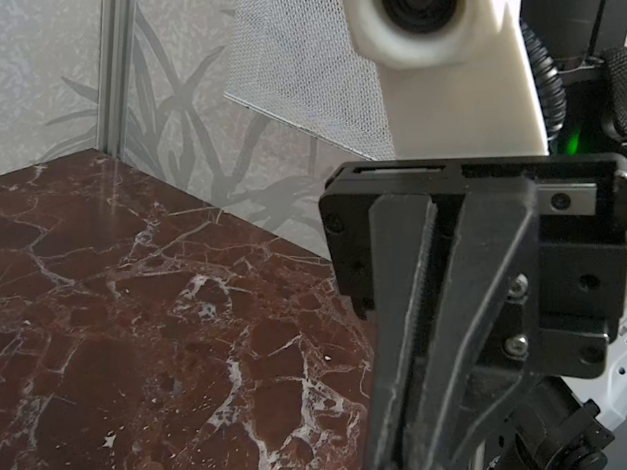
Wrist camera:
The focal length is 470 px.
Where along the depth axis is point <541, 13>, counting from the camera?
Approximately 0.17 metres
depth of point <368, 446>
Approximately 0.10 metres
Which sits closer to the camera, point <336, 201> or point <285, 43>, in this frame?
Point <336, 201>
